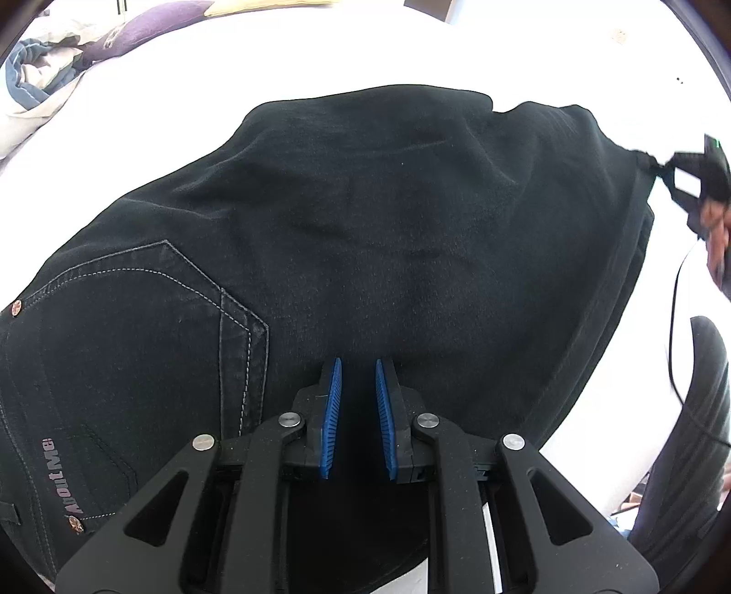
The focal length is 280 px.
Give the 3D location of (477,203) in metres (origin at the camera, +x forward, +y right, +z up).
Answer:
(0.141, 0.065, 0.053)

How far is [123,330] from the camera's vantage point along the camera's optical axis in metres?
0.103

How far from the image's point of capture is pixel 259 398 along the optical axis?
117 mm

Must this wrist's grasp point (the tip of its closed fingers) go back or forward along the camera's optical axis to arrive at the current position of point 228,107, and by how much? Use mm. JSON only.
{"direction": "forward", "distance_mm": 71}

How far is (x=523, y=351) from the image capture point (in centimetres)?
12.8

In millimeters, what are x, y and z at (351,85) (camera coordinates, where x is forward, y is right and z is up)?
(229, -8, 217)

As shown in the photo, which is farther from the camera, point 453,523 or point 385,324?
point 385,324

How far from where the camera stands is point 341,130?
0.146 metres

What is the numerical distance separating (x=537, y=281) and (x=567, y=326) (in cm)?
3.2

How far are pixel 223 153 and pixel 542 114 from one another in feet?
0.805

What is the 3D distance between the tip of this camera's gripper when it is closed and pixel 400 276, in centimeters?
4.9

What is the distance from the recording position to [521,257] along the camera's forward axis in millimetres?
141

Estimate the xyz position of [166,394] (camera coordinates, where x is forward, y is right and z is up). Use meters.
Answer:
(0.106, -0.091, -0.044)

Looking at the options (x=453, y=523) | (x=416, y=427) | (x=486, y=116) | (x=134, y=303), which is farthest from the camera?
(x=486, y=116)

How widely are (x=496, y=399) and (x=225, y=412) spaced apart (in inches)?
5.08

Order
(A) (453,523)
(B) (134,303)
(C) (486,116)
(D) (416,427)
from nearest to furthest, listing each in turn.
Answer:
(A) (453,523)
(D) (416,427)
(B) (134,303)
(C) (486,116)

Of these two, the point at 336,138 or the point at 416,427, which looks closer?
the point at 416,427

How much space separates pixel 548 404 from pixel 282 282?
0.151 meters

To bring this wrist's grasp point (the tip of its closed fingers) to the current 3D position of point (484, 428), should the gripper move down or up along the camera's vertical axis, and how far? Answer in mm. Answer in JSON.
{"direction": "down", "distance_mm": 28}

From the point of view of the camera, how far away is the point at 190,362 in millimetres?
113

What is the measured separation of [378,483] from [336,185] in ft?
0.478

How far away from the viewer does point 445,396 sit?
4.88 inches

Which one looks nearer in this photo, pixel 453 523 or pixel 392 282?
pixel 453 523

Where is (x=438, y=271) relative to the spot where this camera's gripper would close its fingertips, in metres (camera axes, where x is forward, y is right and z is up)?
(0.001, 0.038, 0.048)

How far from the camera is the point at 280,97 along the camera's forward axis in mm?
211

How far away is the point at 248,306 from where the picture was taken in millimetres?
124

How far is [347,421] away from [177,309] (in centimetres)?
9.5
